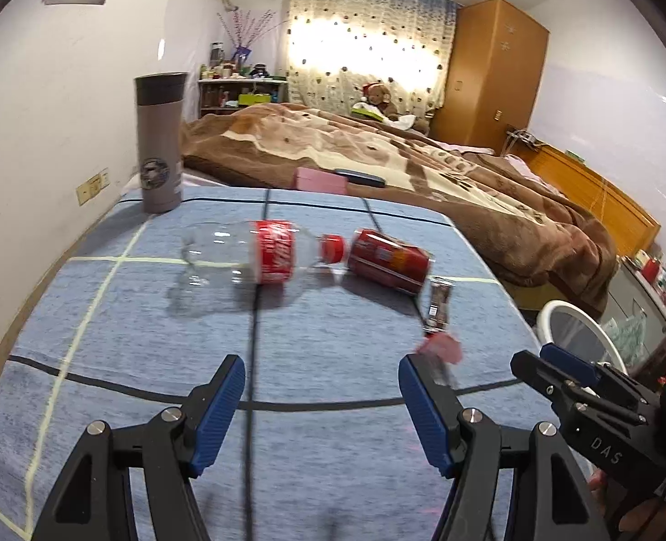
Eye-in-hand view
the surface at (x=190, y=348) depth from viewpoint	192mm
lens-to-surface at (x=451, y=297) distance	305mm
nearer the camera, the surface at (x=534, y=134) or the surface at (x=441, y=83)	the surface at (x=534, y=134)
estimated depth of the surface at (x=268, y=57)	1926mm
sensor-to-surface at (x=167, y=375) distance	168mm
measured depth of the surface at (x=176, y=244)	289mm
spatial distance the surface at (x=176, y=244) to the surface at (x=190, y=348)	151mm
